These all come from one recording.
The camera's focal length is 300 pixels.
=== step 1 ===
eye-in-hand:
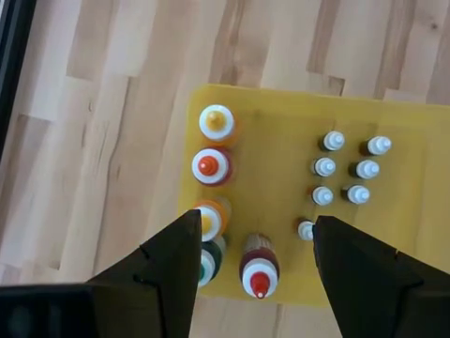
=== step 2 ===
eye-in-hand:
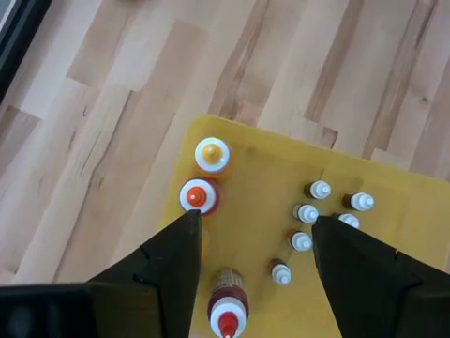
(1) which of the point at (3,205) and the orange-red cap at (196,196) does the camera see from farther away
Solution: Of the pair the point at (3,205) and the orange-red cap at (196,196), the one farther out is the point at (3,205).
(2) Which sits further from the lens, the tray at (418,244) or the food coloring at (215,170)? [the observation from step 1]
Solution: Given the food coloring at (215,170) and the tray at (418,244), the farther one from the lens is the tray.
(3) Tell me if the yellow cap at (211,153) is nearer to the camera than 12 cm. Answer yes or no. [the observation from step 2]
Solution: no
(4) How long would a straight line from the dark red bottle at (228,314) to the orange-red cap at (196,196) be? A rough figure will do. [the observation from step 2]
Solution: In the real scene, the dark red bottle at (228,314) and the orange-red cap at (196,196) are separated by 9 cm, point to point.
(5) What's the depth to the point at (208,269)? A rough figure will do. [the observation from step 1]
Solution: The distance between the lens and the point at (208,269) is 24 cm.
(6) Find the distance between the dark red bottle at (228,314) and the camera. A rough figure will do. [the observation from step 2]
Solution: The distance between the lens and the dark red bottle at (228,314) is 22 cm.
